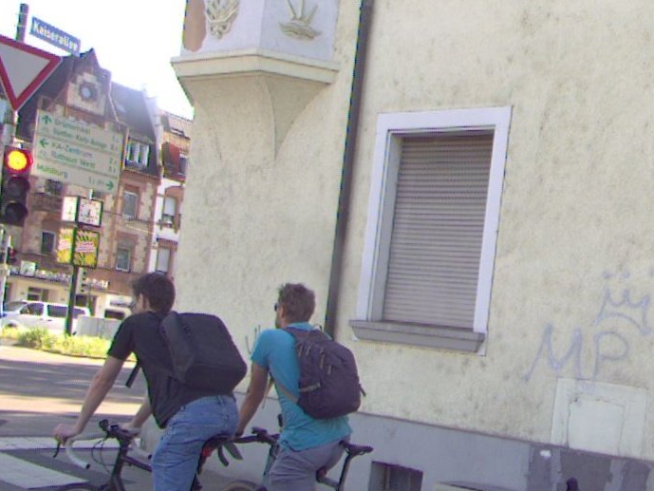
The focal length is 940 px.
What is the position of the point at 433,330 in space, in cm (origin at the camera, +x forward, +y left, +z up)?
(851, -95, -72)

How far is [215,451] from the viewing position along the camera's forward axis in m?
4.57

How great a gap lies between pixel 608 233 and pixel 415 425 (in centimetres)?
243

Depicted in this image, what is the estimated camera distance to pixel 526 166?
26.2 feet

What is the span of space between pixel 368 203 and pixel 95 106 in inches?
2402

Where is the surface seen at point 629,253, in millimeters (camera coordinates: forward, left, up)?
(7181, -2370, -22)

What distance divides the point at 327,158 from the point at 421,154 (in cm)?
107

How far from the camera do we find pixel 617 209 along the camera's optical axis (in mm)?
7315

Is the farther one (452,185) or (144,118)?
(144,118)

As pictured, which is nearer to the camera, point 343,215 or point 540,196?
point 540,196

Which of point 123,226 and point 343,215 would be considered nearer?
point 343,215

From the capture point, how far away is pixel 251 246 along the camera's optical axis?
10288 millimetres

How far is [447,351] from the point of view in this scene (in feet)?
27.1

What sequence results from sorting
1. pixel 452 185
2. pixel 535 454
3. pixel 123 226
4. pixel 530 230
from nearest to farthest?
1. pixel 535 454
2. pixel 530 230
3. pixel 452 185
4. pixel 123 226

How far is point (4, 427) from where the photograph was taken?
12817 mm

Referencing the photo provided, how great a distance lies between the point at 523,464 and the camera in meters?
7.46

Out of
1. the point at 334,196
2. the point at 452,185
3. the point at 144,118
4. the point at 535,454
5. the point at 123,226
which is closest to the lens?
the point at 535,454

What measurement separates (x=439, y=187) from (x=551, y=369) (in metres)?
2.14

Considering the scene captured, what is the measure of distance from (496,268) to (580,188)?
1006 mm

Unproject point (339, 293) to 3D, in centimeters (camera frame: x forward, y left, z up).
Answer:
(918, -13, -44)

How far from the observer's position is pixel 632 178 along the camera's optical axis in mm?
7262

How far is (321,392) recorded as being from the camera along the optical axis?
501cm

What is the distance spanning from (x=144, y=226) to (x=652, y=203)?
216ft
